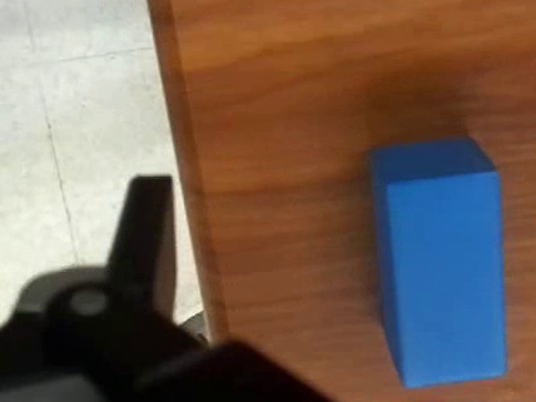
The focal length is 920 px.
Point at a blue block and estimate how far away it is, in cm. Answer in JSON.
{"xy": [437, 184], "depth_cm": 23.4}
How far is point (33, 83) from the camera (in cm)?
100.6
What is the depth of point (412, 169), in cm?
24.3
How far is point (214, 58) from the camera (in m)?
0.252
